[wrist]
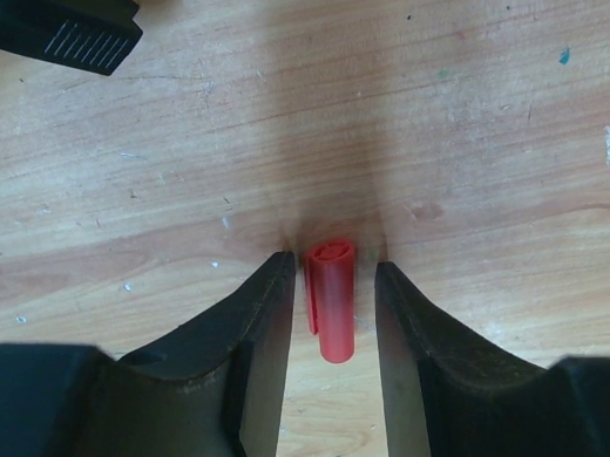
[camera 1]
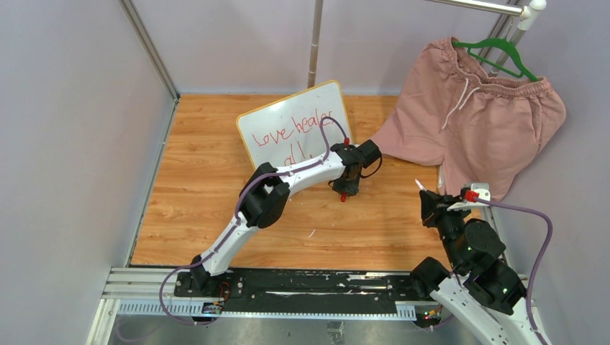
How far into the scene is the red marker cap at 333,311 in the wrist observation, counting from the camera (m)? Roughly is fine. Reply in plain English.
Measured from the camera, the red marker cap at 333,311 in the wrist observation is 0.15 m away.
